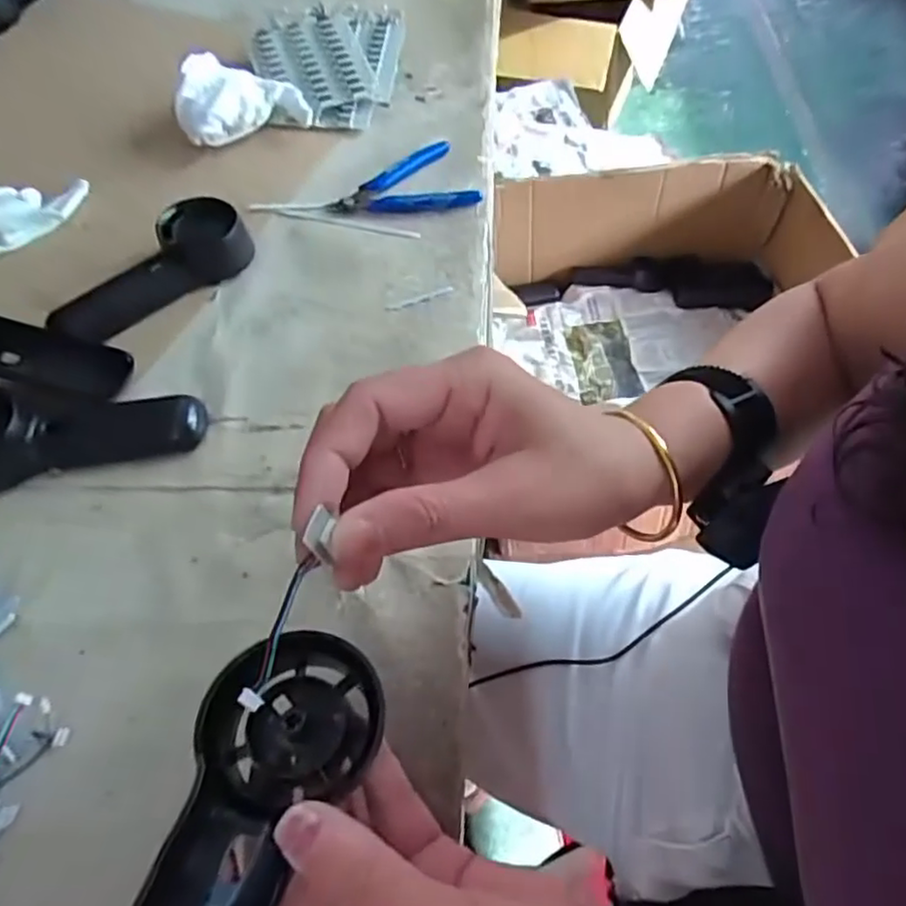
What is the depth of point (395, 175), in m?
0.548
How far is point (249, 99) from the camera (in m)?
0.538
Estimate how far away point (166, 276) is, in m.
0.456
